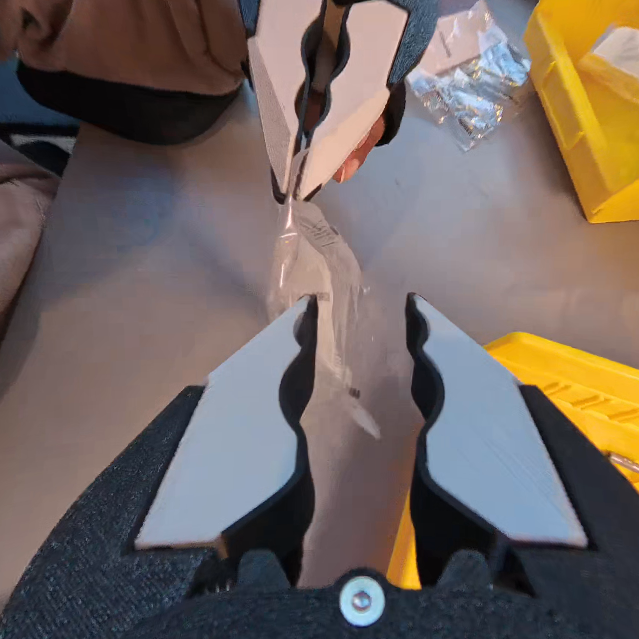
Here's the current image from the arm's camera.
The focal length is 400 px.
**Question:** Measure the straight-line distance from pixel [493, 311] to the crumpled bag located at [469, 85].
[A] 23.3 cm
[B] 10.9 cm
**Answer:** [A] 23.3 cm

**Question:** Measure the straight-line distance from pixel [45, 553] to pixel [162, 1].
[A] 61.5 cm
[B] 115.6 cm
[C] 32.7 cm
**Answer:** [C] 32.7 cm

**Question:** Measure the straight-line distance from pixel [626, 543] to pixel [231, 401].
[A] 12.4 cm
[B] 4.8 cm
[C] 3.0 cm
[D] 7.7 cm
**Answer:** [D] 7.7 cm

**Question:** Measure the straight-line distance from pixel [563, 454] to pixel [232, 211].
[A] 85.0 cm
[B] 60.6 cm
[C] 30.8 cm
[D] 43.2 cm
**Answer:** [C] 30.8 cm

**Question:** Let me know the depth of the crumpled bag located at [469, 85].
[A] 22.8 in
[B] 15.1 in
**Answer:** [B] 15.1 in

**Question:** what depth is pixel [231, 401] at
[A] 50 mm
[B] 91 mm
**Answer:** [B] 91 mm

